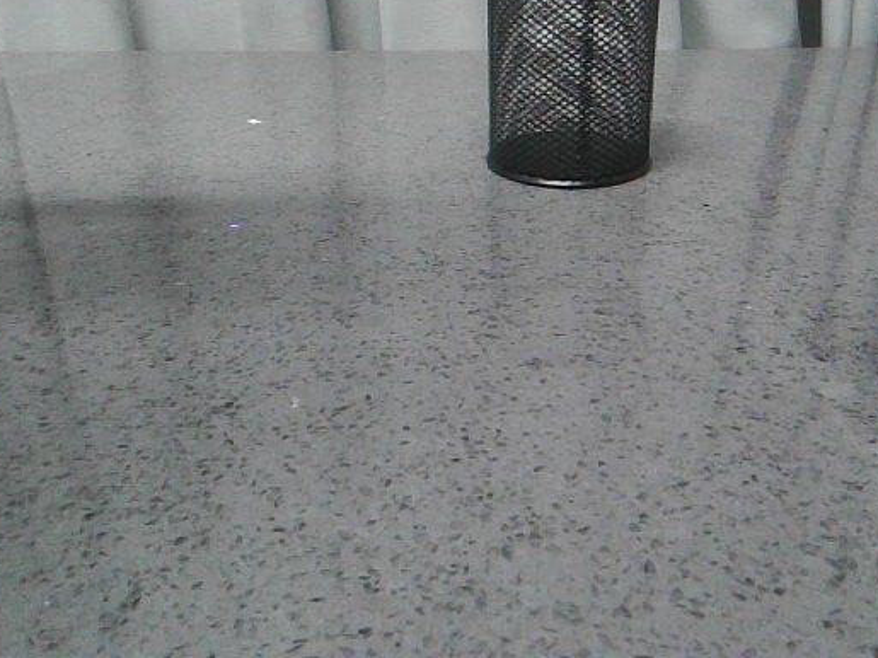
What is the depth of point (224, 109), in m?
0.730
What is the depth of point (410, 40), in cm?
66.9
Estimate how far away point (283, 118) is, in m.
0.687
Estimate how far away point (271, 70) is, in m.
0.678
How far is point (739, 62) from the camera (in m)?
0.711
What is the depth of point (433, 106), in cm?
69.1
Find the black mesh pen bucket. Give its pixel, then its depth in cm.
(580, 116), 37.1 cm
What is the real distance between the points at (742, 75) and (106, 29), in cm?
52.4
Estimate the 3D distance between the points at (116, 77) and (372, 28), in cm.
21.0
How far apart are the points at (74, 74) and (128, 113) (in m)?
0.050
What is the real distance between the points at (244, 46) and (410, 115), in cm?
14.4
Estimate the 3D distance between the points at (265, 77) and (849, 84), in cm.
48.1
